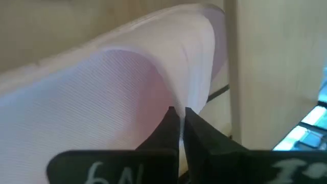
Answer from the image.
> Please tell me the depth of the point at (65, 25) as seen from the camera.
I'd estimate 178 mm.
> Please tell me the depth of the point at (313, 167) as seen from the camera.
I'd estimate 35 mm.
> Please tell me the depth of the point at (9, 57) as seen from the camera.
I'd estimate 161 mm.
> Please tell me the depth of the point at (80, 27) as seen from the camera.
I'd estimate 186 mm.
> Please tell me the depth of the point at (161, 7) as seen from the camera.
I'd estimate 231 mm.
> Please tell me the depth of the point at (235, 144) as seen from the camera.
I'd estimate 65 mm.
